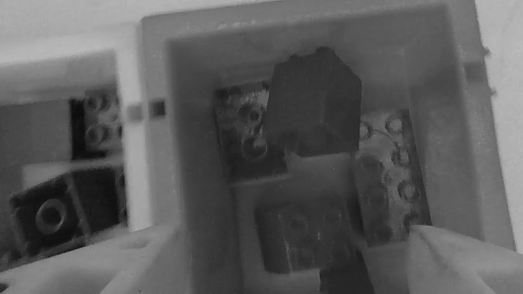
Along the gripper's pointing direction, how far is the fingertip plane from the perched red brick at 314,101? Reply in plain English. The perched red brick at 314,101 lies ahead of the gripper tips, along the gripper axis, by 3.1 inches.
